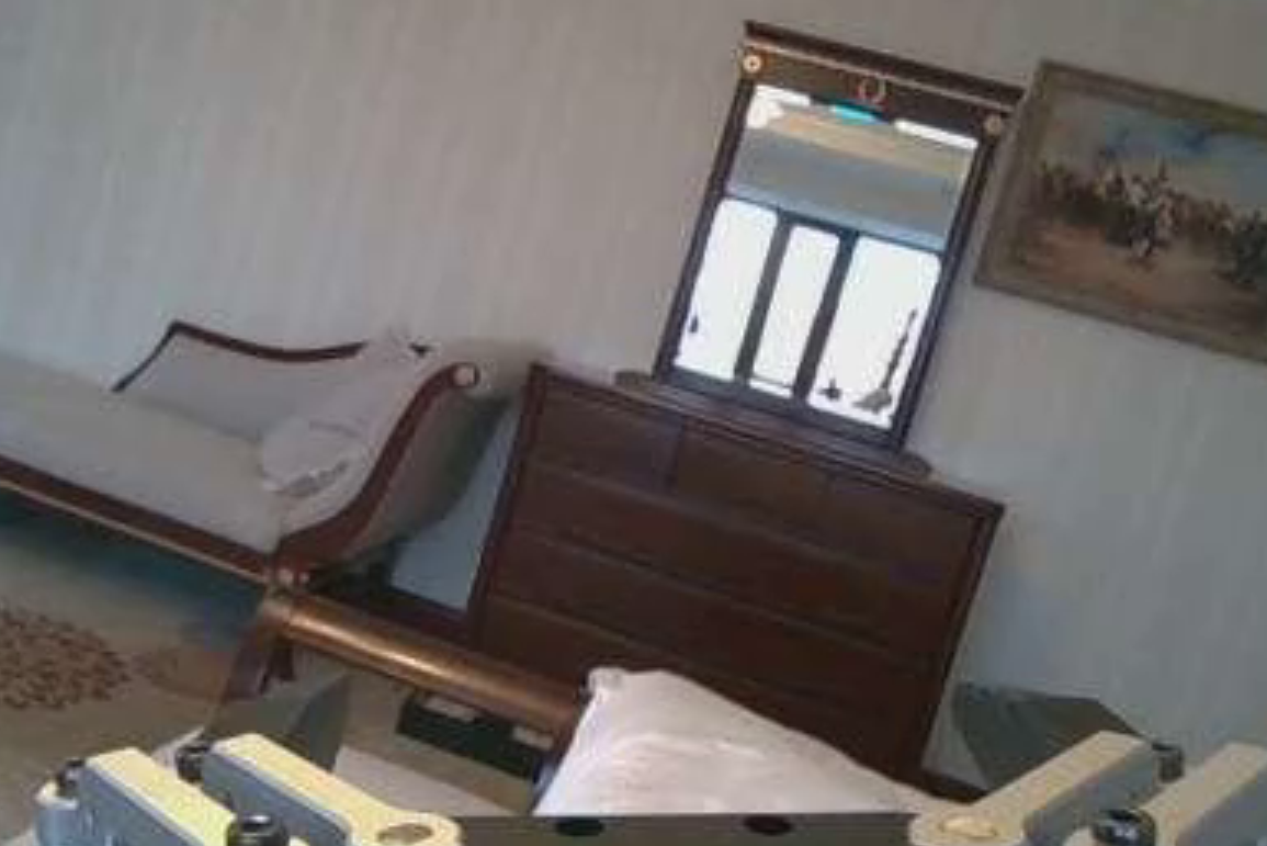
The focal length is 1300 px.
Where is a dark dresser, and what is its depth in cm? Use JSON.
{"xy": [775, 567], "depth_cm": 310.2}
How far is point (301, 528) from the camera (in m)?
3.022
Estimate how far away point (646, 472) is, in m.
3.150
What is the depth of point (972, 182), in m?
3.409
